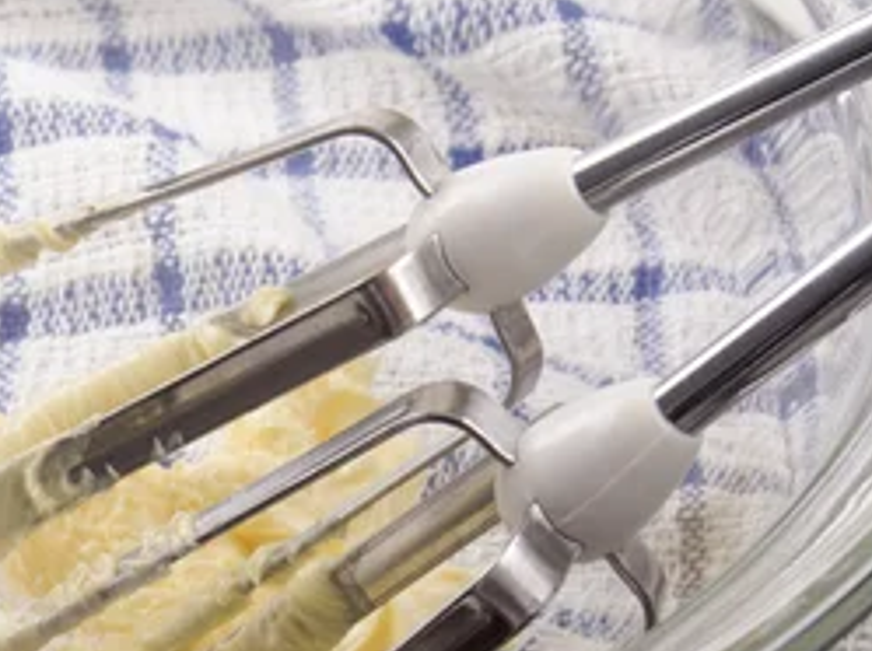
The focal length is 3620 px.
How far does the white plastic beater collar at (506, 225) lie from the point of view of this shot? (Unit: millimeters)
417 mm
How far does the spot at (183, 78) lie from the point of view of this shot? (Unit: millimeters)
528 mm
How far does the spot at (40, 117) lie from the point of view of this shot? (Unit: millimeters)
522 mm
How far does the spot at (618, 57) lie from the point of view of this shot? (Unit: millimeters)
488 mm
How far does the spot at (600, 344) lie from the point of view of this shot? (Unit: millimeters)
478 mm
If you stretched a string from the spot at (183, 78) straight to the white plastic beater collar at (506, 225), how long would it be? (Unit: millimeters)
120 mm
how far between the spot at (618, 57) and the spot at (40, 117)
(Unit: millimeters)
85 mm
